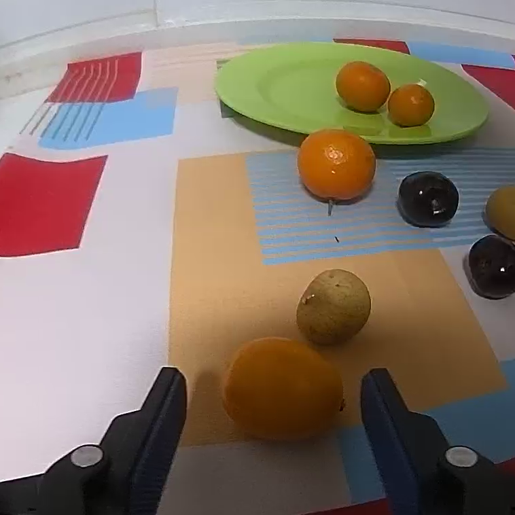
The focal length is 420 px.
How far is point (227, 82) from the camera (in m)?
0.300
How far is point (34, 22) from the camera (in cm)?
34.7
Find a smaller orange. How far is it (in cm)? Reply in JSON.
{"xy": [363, 83], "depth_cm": 26.9}
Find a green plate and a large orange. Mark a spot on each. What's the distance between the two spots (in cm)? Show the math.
Green plate: pixel (283, 87), depth ≈ 32.0 cm
Large orange: pixel (336, 160), depth ≈ 19.5 cm
Difference in the image plane ≈ 10.0 cm
Depth difference = 32.0 - 19.5 = 12.5 cm
Distance = sqrt(difference in the image plane^2 + depth difference^2) = sqrt(10.0^2 + 12.5^2) = 16.0 cm
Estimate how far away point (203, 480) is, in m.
0.119
